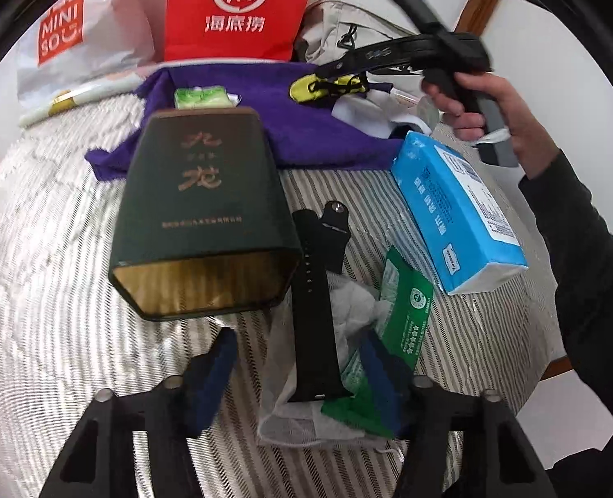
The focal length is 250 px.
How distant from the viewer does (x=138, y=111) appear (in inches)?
8.78

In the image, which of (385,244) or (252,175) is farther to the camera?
(385,244)

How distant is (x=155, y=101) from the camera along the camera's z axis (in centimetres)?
17.8

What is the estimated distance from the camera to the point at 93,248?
5.01 inches

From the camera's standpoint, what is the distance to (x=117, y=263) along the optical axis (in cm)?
7.1

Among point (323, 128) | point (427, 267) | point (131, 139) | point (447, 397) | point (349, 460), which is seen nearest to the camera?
point (447, 397)

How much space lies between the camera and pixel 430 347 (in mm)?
158

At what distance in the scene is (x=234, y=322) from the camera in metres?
0.132

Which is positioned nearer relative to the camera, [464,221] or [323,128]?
[464,221]

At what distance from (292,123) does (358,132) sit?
0.086 metres

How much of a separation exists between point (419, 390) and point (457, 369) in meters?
0.126

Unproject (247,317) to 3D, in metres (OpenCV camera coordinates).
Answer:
(-0.033, 0.039, 0.136)

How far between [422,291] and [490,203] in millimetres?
117

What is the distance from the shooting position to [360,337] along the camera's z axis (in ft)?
0.444

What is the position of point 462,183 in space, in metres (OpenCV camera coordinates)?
(0.136, -0.060, 0.186)

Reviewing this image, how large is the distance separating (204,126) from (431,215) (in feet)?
0.621

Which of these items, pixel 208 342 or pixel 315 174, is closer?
pixel 208 342

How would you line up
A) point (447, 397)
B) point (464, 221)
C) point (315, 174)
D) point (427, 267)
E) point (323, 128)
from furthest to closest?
point (323, 128) → point (315, 174) → point (427, 267) → point (464, 221) → point (447, 397)

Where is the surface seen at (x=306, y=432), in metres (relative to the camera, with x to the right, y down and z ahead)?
(0.001, 0.097, 0.108)

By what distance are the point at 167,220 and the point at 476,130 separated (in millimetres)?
257

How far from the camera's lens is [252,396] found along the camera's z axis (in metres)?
0.113

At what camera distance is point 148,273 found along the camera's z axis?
7.9 cm

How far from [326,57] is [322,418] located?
513 mm
